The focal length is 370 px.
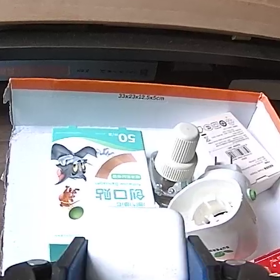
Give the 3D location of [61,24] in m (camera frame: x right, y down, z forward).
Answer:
(-0.066, -0.098, 0.297)

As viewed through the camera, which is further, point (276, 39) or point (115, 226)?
point (276, 39)

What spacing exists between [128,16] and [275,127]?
157 millimetres

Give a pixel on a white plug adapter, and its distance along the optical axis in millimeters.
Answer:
(136,259), 132 millimeters

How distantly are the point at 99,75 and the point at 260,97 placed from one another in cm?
15.4

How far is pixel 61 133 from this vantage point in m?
0.267

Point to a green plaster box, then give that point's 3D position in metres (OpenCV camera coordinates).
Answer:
(102,180), at (-0.025, 0.027, 0.242)

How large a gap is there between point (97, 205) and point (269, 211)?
0.148 metres

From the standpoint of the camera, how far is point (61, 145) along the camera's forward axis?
0.850ft

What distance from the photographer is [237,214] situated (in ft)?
0.657

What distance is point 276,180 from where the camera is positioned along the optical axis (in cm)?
29.6

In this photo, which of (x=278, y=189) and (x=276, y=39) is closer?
(x=278, y=189)

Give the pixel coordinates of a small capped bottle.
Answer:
(178,155)

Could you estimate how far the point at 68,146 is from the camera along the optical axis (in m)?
0.259

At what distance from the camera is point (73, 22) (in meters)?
0.289

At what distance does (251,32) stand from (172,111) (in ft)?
0.372

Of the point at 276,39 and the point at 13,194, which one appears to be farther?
the point at 276,39

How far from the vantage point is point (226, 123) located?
31.9 centimetres

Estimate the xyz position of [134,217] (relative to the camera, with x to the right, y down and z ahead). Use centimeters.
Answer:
(-0.2, 3.1, 14.7)

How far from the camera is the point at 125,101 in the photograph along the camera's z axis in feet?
1.016
